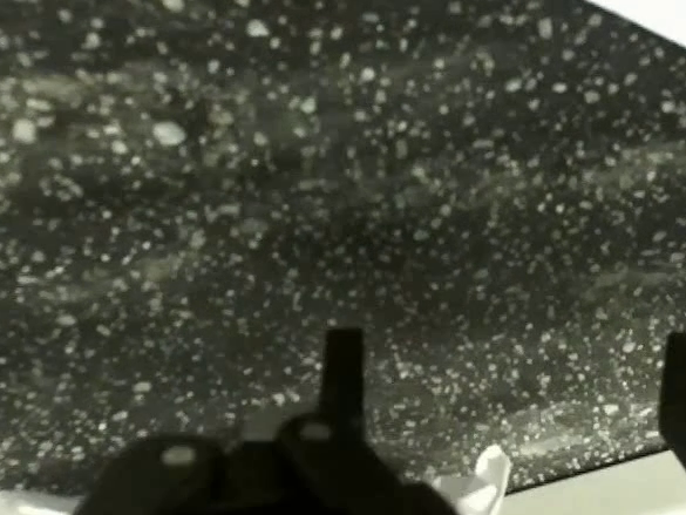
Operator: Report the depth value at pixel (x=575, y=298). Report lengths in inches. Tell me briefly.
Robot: In this image, the depth of pixel (x=575, y=298) is roughly 7.4in.
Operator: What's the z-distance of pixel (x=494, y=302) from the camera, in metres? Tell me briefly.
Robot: Seen from the camera, pixel (x=494, y=302) lies at a depth of 0.188m.
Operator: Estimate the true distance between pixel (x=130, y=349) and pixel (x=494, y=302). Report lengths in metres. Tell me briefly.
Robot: The estimated distance from pixel (x=494, y=302) to pixel (x=130, y=349) is 0.080m.
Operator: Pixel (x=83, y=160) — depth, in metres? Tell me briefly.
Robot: The estimated depth of pixel (x=83, y=160) from the camera is 0.154m.
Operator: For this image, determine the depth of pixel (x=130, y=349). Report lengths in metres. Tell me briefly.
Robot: From the viewpoint of this photo, pixel (x=130, y=349) is 0.189m away.
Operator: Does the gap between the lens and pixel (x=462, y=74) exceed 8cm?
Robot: yep
